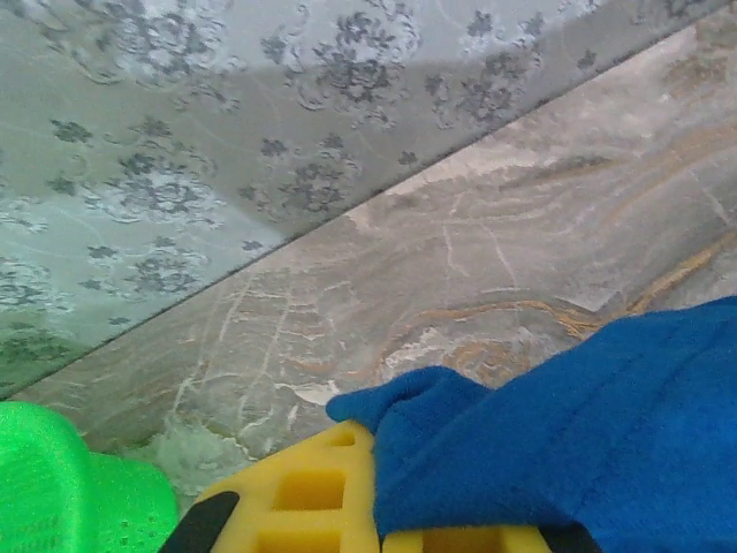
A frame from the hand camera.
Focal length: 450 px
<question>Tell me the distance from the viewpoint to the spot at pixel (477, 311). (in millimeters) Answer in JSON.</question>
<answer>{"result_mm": 250}</answer>
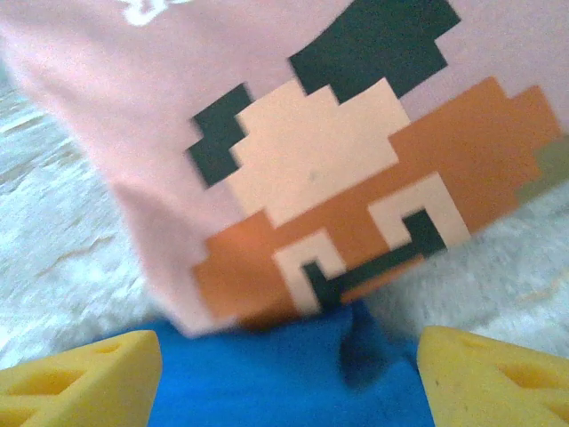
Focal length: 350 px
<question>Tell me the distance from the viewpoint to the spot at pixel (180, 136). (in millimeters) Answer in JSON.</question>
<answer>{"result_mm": 111}</answer>
